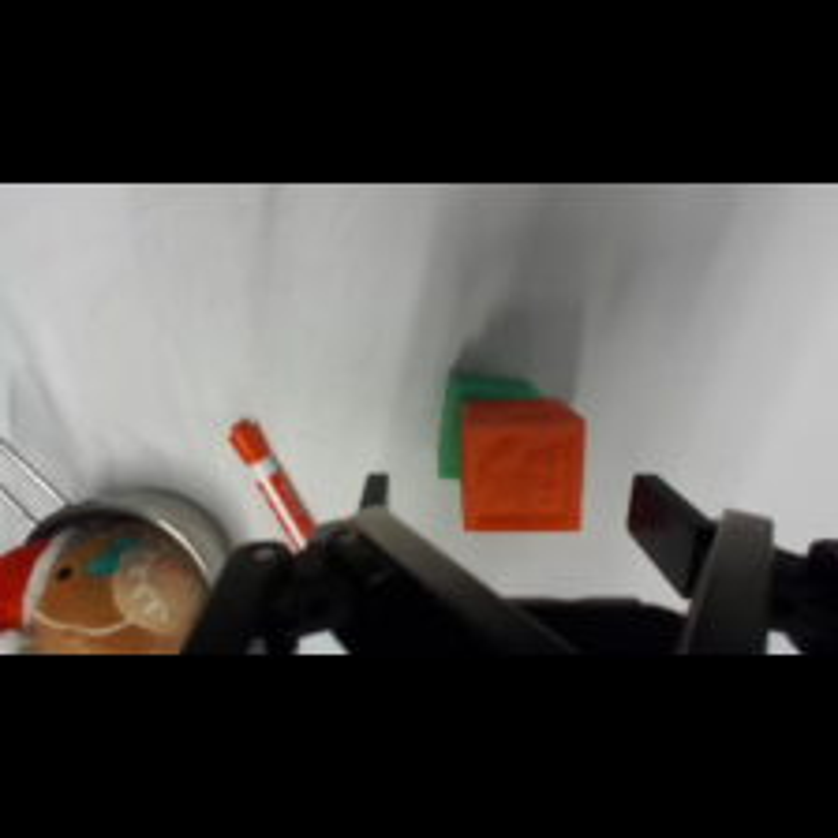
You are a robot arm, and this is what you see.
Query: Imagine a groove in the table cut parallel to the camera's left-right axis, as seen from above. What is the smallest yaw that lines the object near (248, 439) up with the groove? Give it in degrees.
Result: 65
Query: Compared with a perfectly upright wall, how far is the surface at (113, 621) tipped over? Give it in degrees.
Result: 67
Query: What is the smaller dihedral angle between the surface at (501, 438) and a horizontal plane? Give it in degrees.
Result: 6
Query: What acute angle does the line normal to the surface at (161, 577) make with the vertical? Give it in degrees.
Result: 63
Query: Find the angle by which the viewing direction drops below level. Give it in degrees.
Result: 75
